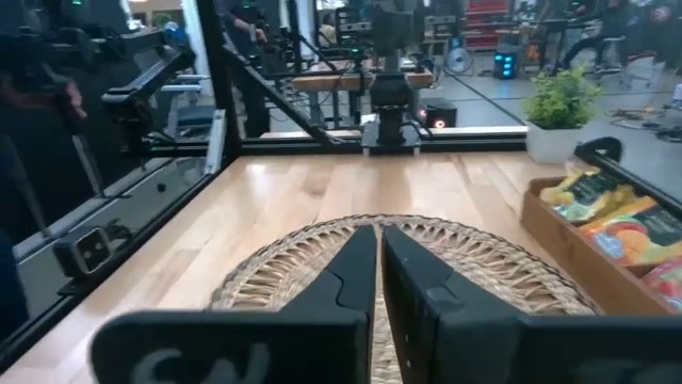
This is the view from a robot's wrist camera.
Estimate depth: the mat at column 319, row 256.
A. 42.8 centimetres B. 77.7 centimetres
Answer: A
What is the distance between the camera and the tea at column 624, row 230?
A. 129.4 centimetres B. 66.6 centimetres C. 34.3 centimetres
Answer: C
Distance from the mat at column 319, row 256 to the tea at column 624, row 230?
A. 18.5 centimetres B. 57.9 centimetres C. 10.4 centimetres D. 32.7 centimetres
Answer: D
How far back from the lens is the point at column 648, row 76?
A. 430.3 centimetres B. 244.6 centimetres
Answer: A
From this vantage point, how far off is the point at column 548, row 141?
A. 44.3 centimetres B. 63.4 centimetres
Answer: B
